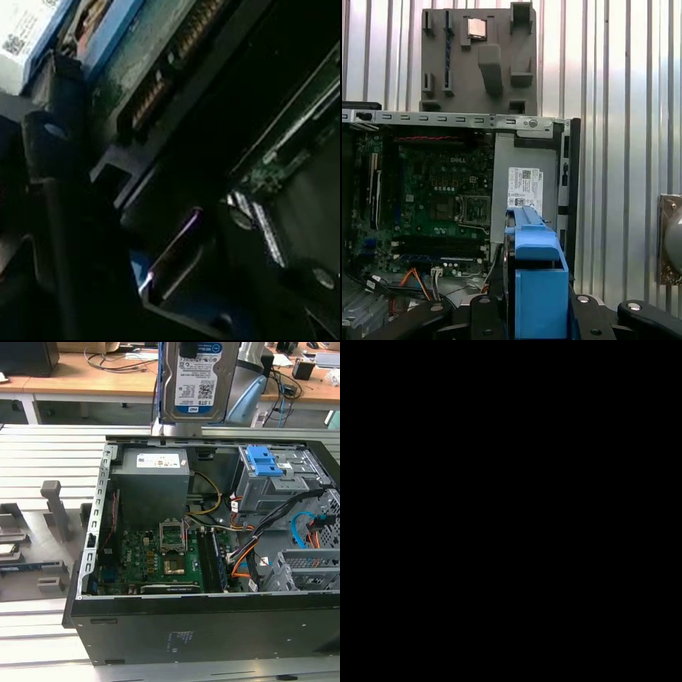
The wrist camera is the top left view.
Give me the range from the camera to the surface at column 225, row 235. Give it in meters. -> 0.119 m
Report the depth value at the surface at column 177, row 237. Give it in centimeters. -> 13.1 cm
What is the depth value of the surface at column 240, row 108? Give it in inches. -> 4.7 in
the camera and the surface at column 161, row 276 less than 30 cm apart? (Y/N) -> Y
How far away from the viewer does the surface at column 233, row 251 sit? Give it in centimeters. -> 11.4 cm
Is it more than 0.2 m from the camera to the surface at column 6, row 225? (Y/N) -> N
